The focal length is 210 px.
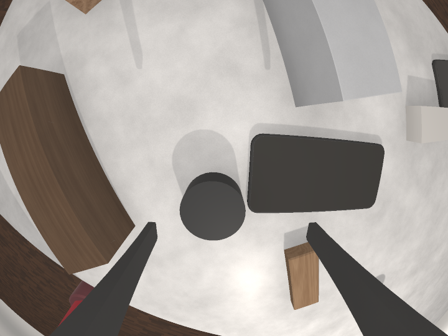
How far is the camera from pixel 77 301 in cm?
20.6

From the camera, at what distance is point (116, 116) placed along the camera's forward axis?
175 millimetres

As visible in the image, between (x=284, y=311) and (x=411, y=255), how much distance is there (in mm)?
242

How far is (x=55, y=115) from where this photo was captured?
0.451 feet

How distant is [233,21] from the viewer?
157mm

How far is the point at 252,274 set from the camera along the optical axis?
8.56 inches

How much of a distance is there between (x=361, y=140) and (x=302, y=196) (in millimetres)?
90

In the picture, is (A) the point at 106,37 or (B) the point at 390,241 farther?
(B) the point at 390,241

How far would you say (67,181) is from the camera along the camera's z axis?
0.131m

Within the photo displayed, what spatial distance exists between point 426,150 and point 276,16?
26.0 centimetres

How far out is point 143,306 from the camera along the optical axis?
23.1 cm

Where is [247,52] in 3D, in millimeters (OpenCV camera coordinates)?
(21, -102, 164)

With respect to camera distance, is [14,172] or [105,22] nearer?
[14,172]

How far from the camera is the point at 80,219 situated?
13.0cm

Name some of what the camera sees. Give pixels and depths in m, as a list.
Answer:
- block [302, 275]: 0.196 m
- cap [212, 206]: 0.166 m
- phone [312, 174]: 0.182 m

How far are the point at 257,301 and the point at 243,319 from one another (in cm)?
4.3

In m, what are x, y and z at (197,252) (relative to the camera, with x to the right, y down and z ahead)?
(-0.028, 0.090, 0.208)
